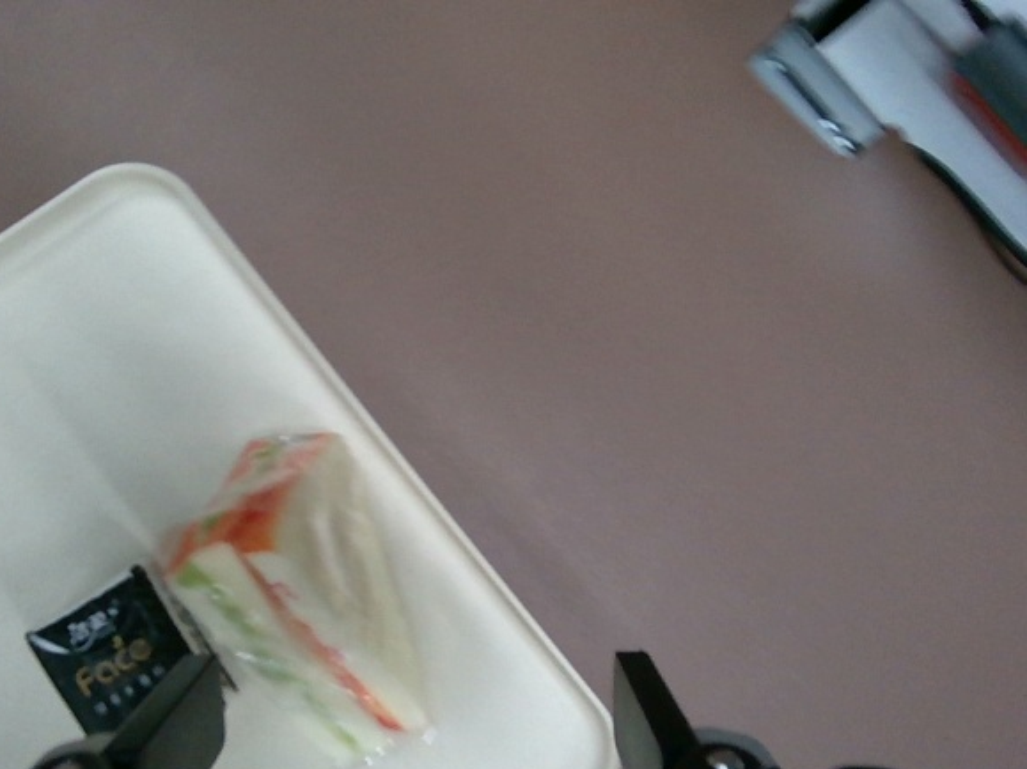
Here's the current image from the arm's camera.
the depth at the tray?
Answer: 31.4 cm
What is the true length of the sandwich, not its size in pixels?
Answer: 14.6 cm
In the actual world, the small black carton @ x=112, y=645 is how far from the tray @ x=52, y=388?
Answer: 12.3 cm
